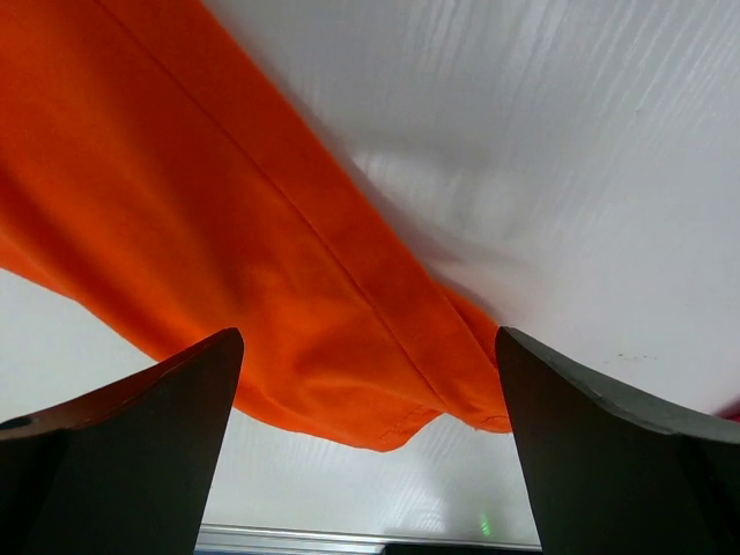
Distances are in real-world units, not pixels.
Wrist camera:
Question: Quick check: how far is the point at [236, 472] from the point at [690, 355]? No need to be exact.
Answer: Looks like 277 millimetres.

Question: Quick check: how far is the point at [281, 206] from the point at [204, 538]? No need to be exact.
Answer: Looks like 362 millimetres.

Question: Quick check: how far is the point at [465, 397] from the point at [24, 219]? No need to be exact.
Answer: Looks like 170 millimetres.

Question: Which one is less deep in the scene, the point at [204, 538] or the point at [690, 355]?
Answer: The point at [690, 355] is the nearer one.

